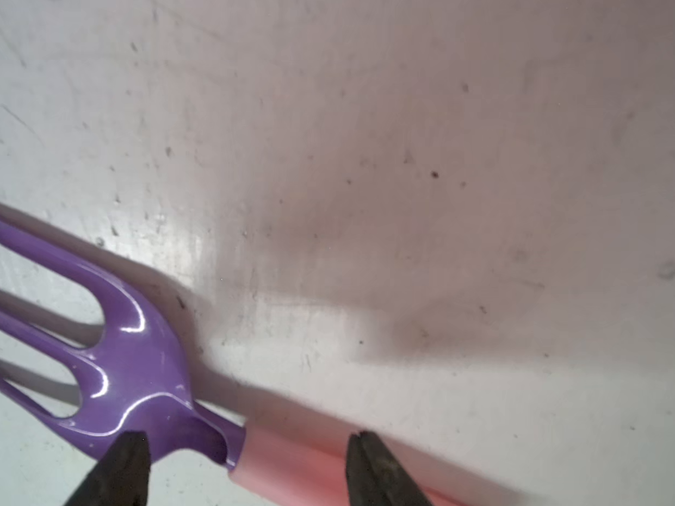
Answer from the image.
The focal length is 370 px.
Question: how far away is the spot at pixel (217, 362) from the camera in this shot
Answer: Its depth is about 0.119m.

Question: At what distance from the camera does the spot at pixel (626, 180) appear?
Answer: Estimated at 0.102m.

Question: The spot at pixel (479, 310) and the spot at pixel (45, 14): distance?
Answer: Somewhere around 0.131m.

Question: How far back from the lens is the spot at pixel (475, 436)?
Answer: Roughly 0.138m from the viewpoint.

Question: From the camera, how far is the spot at pixel (45, 14)?
Answer: Its depth is about 0.070m.

Question: Find the distance between the spot at pixel (82, 325) and the camera.
Answer: Close to 0.109m.

Question: Let me know the depth of the spot at pixel (479, 310).
Answer: That's 0.115m.

